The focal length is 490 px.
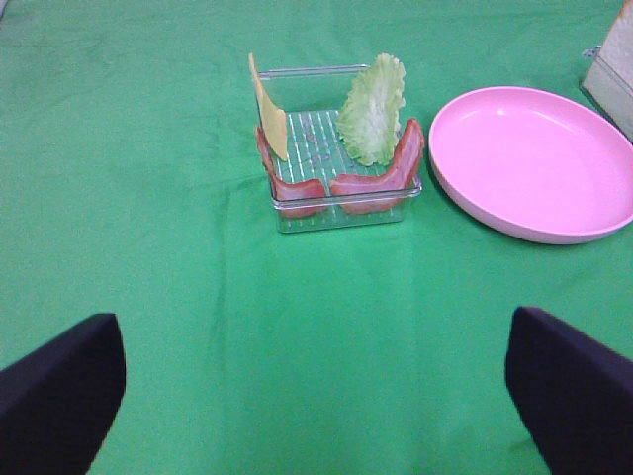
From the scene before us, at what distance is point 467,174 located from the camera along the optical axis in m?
0.502

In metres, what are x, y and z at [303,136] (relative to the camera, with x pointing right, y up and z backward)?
(-0.012, 0.087, -0.531)

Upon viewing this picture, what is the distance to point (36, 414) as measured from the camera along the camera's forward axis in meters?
0.085

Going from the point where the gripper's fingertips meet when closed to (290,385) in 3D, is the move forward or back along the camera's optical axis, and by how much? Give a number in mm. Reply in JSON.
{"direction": "forward", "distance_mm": 240}

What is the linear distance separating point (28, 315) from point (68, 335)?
33.6 centimetres

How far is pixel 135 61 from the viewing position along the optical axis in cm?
60.2

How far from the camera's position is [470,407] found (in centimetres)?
35.8

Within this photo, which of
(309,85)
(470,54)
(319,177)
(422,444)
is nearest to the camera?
(422,444)

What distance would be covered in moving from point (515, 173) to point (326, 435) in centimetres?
32.5

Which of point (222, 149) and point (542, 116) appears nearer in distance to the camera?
point (222, 149)

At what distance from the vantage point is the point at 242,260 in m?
0.427

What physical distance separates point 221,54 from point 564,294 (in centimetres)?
47.3

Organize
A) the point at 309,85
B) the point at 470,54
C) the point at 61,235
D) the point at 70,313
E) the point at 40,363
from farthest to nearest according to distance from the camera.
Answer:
the point at 470,54 > the point at 309,85 > the point at 61,235 > the point at 70,313 > the point at 40,363

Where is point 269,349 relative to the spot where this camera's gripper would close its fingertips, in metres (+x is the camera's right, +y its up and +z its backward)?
(-0.035, -0.072, -0.256)

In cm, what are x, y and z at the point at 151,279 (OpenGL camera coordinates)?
(-13.7, -5.4, -41.1)

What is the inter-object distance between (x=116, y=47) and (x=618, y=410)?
0.662 m

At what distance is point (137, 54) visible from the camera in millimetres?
611

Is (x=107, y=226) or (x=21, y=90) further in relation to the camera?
(x=21, y=90)

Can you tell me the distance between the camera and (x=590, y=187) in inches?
19.52

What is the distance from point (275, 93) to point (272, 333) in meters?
0.275

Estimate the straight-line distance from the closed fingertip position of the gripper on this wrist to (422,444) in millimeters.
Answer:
264

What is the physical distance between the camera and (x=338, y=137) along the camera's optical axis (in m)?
0.535

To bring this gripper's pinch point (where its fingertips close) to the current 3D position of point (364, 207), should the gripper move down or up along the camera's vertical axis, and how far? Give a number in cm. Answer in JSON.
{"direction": "up", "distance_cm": 3.9}

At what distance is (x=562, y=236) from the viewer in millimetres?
426

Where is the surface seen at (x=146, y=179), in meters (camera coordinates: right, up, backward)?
(-0.165, 0.035, -0.481)

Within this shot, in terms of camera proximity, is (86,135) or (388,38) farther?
(388,38)

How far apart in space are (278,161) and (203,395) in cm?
24.2
